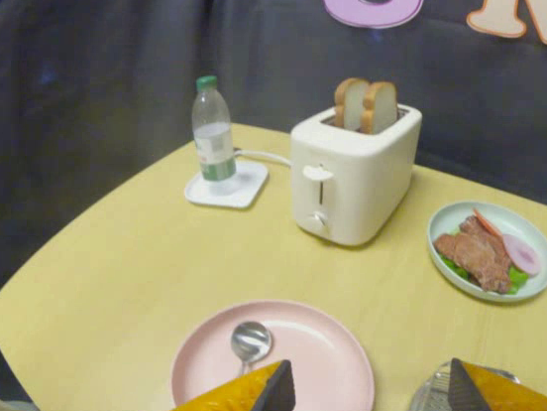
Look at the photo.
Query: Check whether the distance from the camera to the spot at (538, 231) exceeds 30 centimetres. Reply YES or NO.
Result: YES
